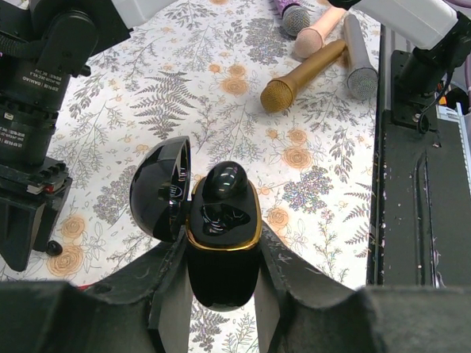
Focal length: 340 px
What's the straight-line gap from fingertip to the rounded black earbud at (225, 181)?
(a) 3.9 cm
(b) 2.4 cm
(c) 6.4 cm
a
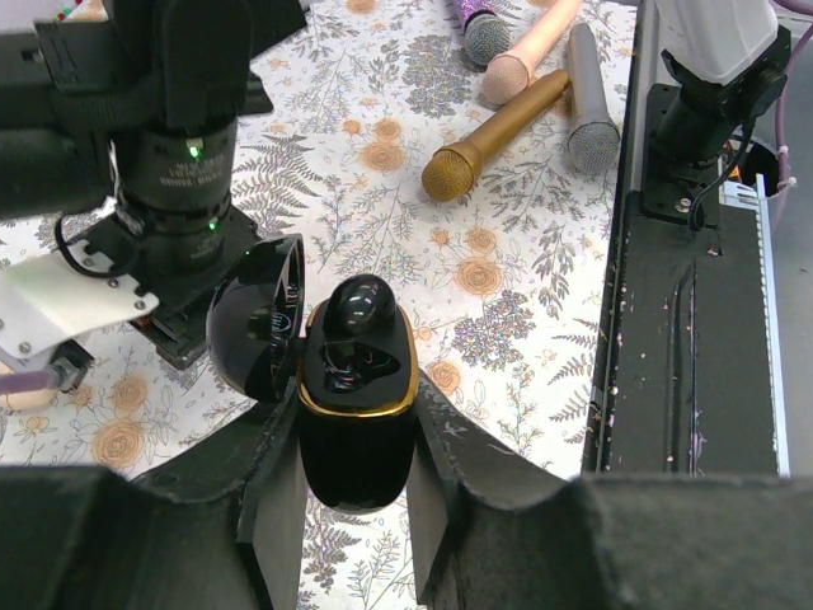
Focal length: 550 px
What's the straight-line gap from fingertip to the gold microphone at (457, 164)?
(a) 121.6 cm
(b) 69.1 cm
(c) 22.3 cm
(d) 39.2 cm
d
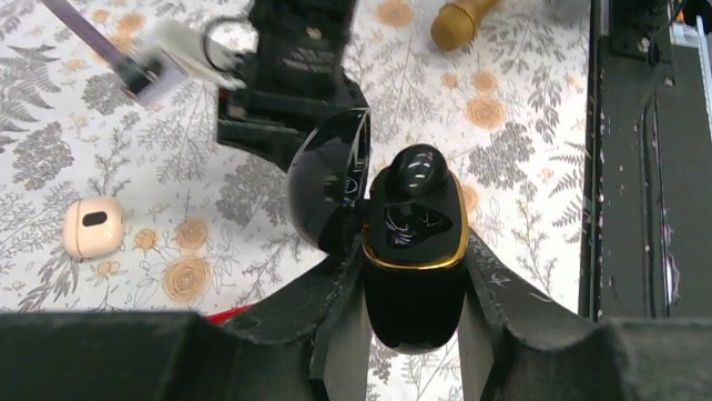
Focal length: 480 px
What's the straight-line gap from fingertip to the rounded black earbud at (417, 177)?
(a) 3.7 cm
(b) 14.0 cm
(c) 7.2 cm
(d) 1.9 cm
a
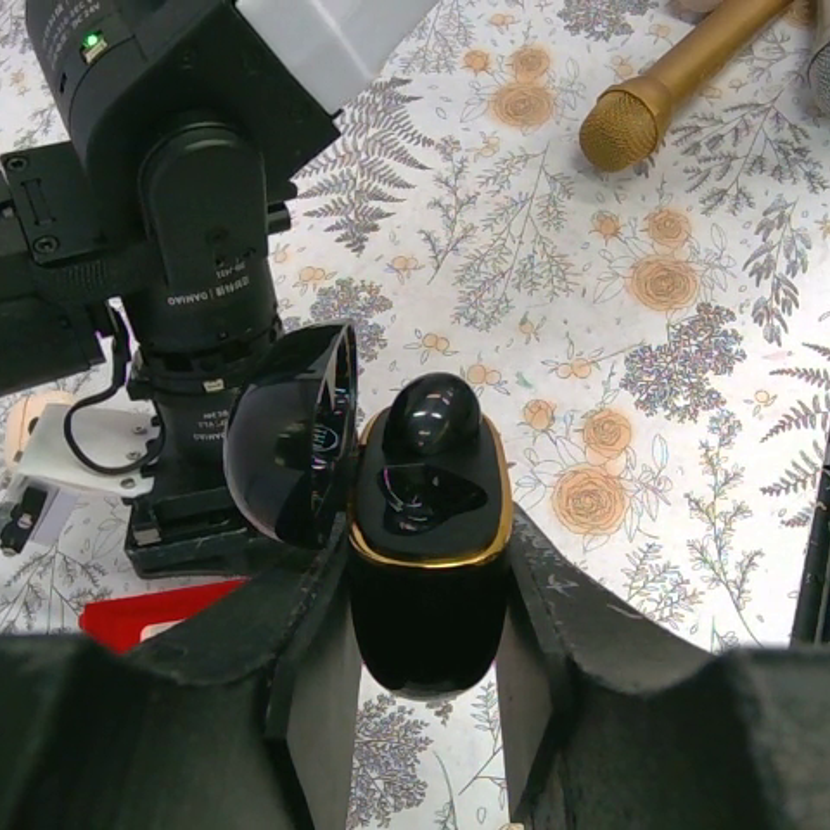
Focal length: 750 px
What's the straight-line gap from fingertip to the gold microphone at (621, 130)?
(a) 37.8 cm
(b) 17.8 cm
a
